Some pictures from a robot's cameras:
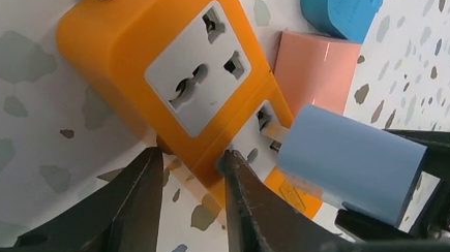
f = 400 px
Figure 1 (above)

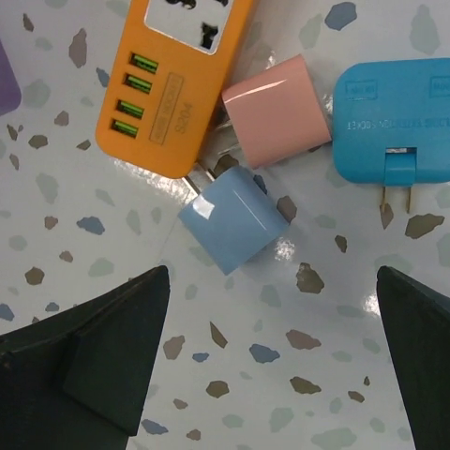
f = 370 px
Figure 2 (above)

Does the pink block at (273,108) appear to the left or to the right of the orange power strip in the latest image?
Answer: right
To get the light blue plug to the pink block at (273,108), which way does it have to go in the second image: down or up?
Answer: up
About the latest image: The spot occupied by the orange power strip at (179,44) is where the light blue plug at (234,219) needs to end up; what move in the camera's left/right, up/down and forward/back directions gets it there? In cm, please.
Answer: left: 2.2 centimeters, up: 7.9 centimeters, back: 2.0 centimeters
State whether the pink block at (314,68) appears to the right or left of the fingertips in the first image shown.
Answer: right
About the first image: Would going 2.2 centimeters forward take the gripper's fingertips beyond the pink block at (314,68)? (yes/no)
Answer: no
